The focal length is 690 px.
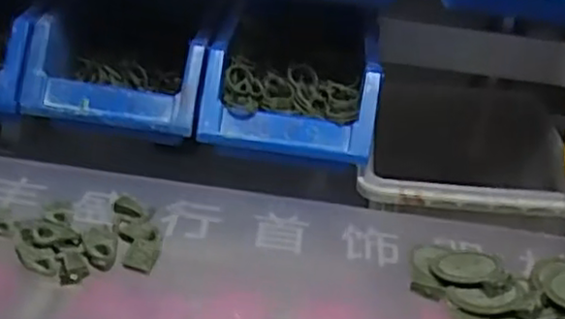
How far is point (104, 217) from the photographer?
44.8 centimetres

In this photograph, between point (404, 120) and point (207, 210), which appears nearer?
point (207, 210)

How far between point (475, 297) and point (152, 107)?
252mm

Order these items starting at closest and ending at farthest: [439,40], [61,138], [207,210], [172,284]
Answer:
[207,210], [172,284], [439,40], [61,138]

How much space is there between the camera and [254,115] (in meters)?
0.490

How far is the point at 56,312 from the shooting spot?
508 mm

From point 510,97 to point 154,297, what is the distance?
375mm

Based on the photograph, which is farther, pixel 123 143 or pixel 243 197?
pixel 123 143

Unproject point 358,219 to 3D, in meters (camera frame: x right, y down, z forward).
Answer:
(0.051, 0.041, 0.471)

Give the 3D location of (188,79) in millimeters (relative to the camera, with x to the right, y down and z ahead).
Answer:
(-67, -57, 493)

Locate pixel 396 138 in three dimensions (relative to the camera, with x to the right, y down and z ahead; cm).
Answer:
(11.2, -2.1, 67.8)

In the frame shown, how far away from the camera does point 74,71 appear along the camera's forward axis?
55.0 centimetres

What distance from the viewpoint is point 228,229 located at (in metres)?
0.444

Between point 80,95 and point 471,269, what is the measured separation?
289 mm

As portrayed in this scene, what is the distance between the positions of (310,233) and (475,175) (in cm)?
28.8

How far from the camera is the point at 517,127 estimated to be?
2.145 feet

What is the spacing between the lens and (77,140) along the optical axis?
731mm

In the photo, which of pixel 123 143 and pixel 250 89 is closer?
pixel 250 89

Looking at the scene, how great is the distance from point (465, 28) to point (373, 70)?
0.179 meters

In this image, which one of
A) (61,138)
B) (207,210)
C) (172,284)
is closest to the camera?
(207,210)

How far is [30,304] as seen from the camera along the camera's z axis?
515 mm

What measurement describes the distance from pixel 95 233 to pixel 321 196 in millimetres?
352

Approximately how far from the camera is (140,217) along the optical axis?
430 mm
